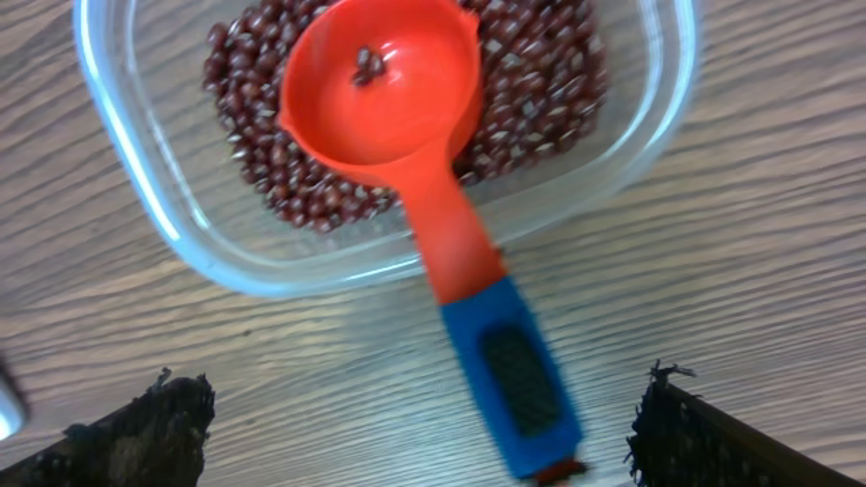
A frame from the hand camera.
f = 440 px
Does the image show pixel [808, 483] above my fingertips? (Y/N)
N.
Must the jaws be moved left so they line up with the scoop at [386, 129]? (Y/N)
Y.
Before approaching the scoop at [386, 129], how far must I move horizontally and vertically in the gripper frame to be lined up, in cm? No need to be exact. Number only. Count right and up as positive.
(-1, 4)
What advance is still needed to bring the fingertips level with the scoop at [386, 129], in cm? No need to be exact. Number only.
7
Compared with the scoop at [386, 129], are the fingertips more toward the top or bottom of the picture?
Bottom.
